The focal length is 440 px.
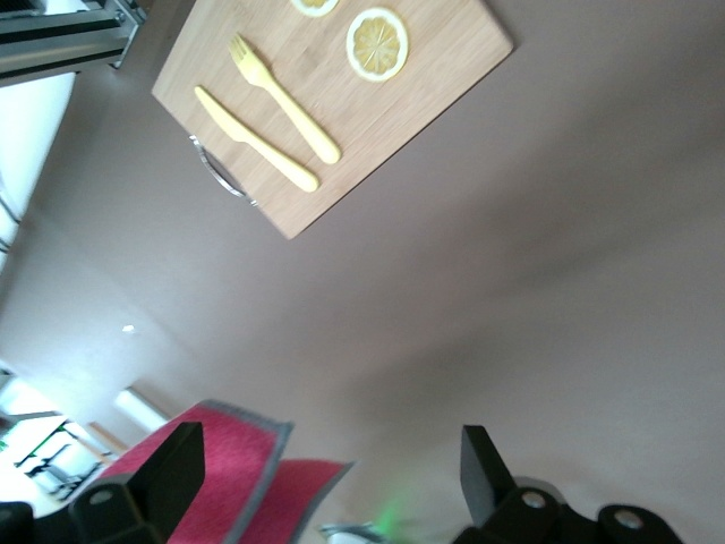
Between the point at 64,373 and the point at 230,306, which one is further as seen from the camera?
the point at 64,373

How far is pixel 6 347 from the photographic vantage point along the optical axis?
3.827 feet

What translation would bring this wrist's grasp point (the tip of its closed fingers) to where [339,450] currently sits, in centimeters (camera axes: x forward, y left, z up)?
(66.7, 3.9, -27.6)

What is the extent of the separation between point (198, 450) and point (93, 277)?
804 millimetres

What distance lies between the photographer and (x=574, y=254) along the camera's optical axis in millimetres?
448

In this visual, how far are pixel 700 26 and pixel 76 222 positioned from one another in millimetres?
844

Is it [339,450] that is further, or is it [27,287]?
[27,287]

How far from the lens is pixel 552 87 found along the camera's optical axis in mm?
372

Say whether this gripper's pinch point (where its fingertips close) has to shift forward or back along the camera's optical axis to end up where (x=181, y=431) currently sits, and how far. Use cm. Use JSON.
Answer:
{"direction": "back", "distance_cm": 2.6}

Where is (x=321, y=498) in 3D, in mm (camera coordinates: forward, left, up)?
(292, 30, -150)

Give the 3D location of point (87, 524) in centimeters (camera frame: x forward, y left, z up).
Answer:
(9.5, 6.1, -5.5)

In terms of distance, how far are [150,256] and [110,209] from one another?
92 millimetres

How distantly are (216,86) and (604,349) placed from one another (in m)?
0.523

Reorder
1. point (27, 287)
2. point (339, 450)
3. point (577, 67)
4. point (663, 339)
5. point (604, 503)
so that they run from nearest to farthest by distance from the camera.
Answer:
point (577, 67), point (663, 339), point (604, 503), point (339, 450), point (27, 287)

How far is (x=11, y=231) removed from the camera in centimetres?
82.4

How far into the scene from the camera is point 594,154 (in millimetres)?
389

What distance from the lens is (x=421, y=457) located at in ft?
2.441

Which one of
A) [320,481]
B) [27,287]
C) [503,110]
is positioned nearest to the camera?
[320,481]

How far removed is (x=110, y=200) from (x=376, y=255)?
1.420ft

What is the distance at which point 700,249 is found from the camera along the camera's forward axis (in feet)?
1.314

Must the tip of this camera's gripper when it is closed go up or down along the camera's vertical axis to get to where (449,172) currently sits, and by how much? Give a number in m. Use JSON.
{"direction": "up", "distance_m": 0.163}

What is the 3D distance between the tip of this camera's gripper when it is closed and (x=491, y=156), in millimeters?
339

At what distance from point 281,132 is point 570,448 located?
1.841ft

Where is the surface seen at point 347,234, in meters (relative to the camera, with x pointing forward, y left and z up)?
(0.538, 0.022, 0.049)

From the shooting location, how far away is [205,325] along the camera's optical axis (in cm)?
76.0

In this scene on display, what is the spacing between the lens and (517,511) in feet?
0.326

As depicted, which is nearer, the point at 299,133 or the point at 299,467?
the point at 299,467
